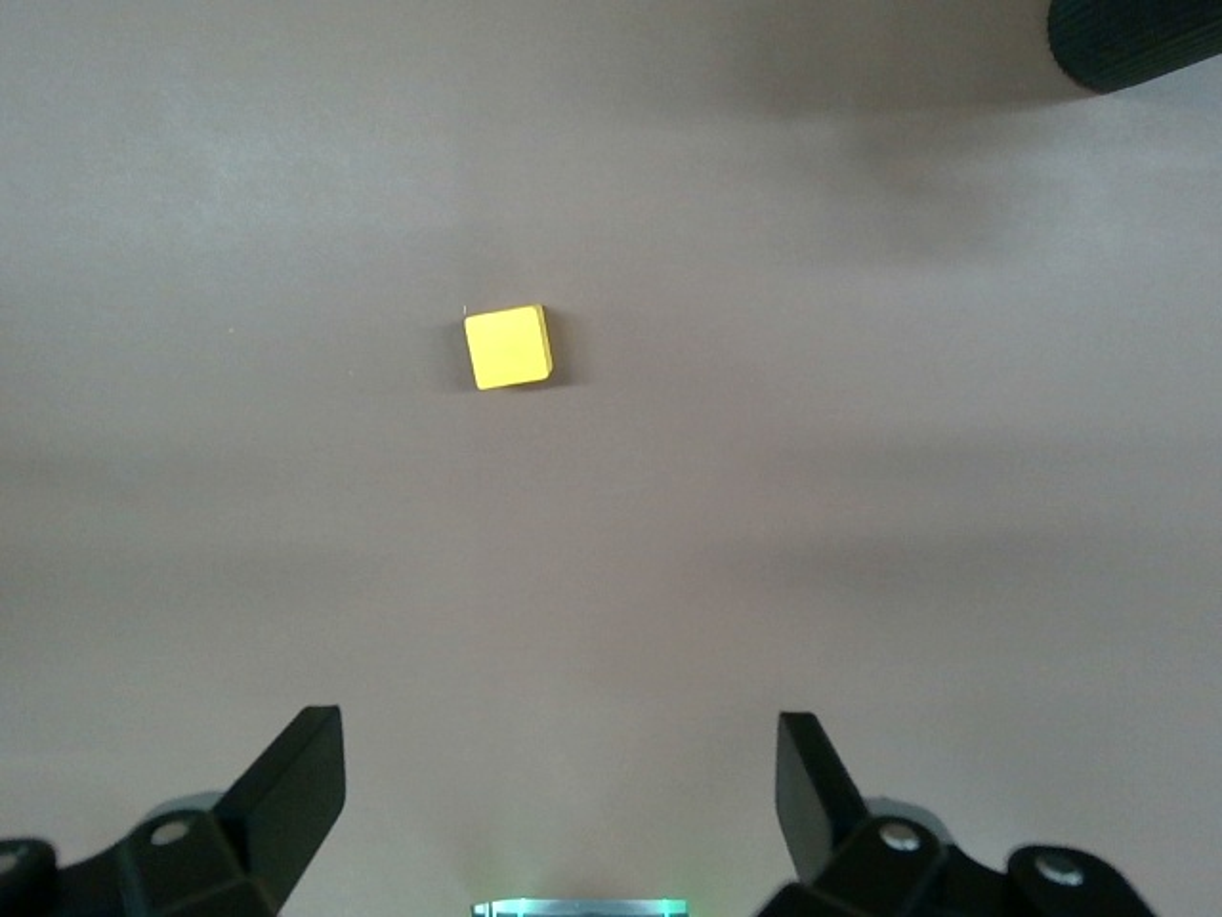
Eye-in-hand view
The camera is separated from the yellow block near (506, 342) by 48.7 centimetres.
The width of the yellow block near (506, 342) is 5.0 centimetres.
